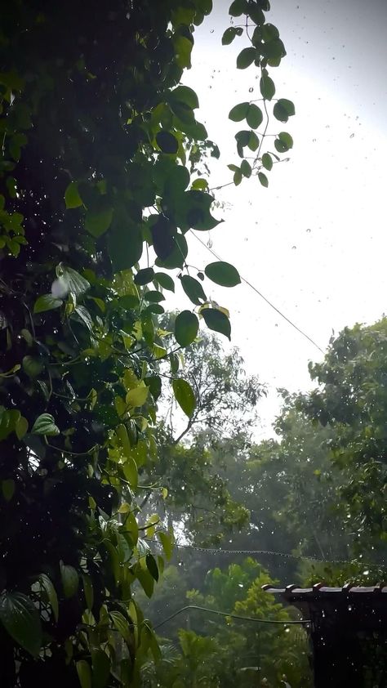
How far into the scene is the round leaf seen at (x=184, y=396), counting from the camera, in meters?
1.580 meters.
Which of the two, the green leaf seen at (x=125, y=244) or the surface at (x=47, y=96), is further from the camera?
The surface at (x=47, y=96).
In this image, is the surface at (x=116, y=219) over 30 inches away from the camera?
Yes.
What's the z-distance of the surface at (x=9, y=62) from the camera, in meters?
1.831 meters.
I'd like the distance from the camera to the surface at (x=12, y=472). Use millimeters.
1855 millimeters.
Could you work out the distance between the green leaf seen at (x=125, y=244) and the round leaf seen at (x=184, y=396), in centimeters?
41.4 centimeters.
